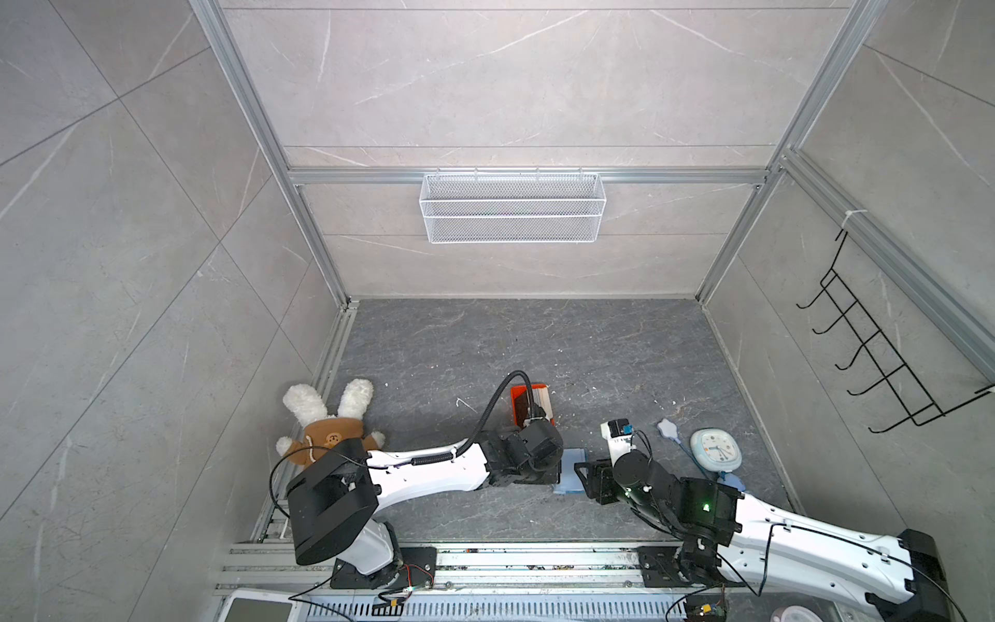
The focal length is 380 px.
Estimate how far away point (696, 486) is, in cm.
57.0
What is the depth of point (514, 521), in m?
0.810
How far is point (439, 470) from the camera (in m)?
0.510
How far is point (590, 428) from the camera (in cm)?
94.6
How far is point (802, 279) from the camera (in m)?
0.880
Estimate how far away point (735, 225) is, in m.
1.063
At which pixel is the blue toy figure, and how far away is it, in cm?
(667, 429), 93.1 cm
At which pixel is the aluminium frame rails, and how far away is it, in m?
(859, 223), 0.692 m
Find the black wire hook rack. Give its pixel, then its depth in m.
(895, 370), 0.638 m
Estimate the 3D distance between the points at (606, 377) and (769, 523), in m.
0.556
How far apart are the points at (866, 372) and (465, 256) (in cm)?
96.9
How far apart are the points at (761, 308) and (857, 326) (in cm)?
27.1
